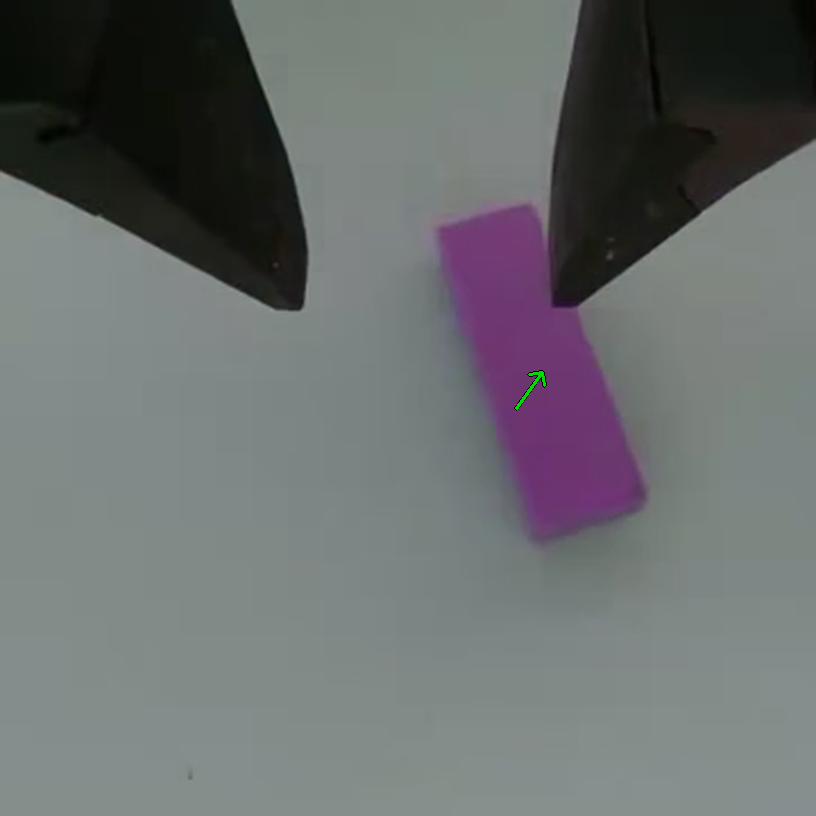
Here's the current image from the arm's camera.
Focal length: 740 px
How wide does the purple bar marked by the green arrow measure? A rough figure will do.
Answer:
1 inch
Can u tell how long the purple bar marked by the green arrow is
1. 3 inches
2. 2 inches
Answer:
1
